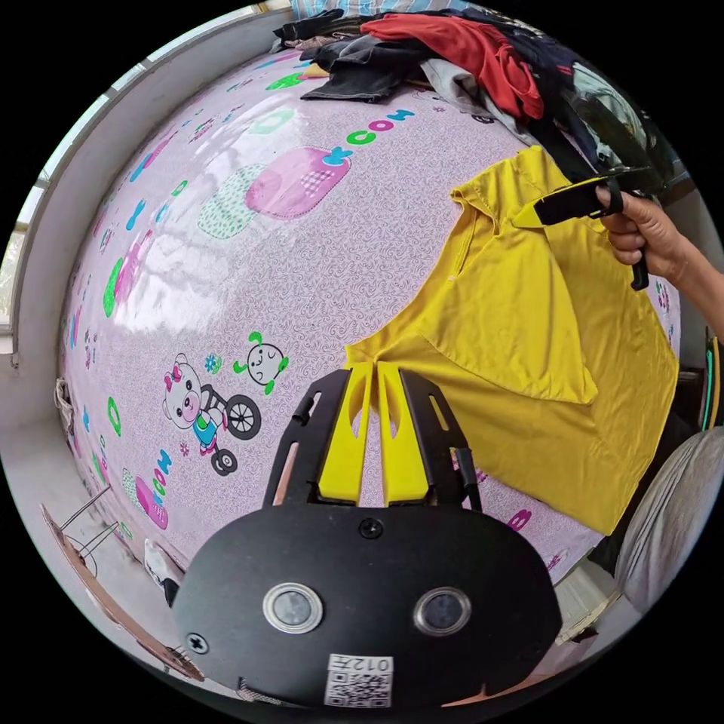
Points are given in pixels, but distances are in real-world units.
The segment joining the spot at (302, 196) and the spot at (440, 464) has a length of 28.4 cm.
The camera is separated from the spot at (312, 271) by 19.6 cm.
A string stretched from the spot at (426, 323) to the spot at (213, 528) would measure 42.8 cm.
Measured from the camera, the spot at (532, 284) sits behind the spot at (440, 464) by 10.6 cm.
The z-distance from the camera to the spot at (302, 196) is 19.3 cm.
